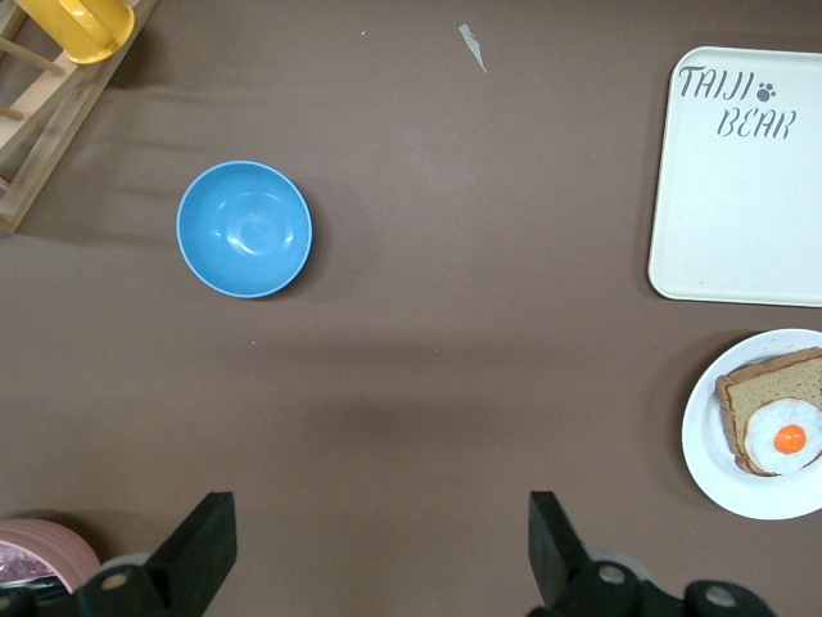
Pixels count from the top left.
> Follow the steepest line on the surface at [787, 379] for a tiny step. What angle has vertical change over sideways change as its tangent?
7°
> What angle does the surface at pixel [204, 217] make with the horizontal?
52°
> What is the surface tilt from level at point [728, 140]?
0°
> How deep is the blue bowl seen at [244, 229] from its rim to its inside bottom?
4.2 cm
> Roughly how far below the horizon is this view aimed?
82°
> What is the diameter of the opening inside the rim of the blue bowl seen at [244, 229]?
11.9 cm
